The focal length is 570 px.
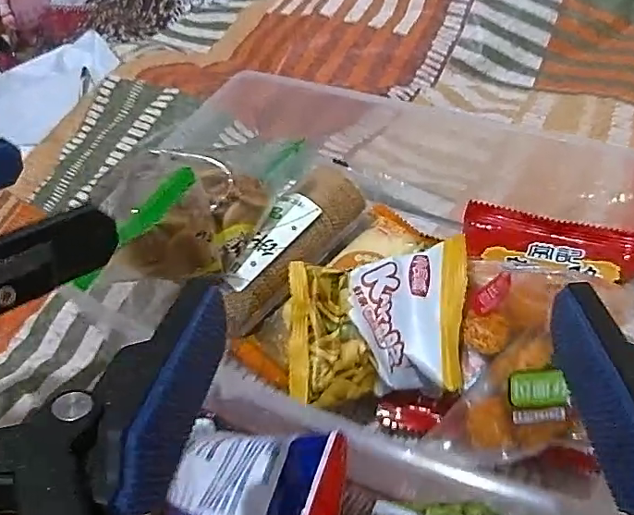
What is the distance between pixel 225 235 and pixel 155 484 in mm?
173

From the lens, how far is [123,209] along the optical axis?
238 mm

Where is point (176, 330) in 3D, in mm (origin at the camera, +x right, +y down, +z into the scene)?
(-26, 14, 103)

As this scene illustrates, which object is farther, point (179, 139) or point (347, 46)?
point (347, 46)

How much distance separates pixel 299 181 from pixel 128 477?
228 millimetres

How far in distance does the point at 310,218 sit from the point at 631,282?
0.157 m

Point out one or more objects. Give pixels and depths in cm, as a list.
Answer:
- green zip strip (159, 204): 21.7 cm
- red pack (555, 247): 24.6 cm

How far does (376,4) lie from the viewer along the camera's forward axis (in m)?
0.476

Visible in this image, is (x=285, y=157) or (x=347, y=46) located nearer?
(x=285, y=157)

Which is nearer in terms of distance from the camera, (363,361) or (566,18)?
(363,361)

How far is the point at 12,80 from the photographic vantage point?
73.3 cm

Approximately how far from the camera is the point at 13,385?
284 millimetres

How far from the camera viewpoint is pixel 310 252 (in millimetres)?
277

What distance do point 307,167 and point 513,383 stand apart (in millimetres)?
161

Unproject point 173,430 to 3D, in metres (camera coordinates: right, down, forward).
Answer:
(-0.024, 0.030, 0.091)

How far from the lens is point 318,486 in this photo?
0.519 ft

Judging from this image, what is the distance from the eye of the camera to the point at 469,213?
0.274 metres

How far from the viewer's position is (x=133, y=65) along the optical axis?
1.398ft
